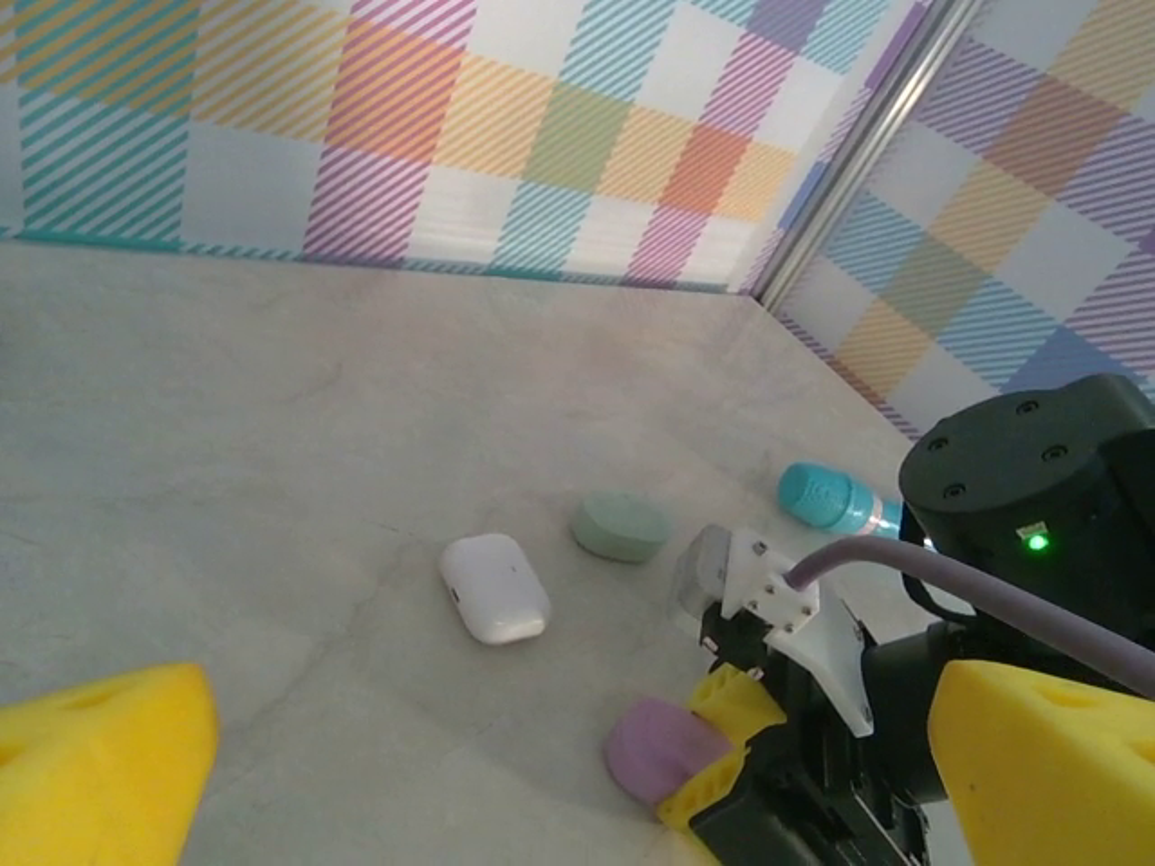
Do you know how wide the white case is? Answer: Close to 4.2 cm.
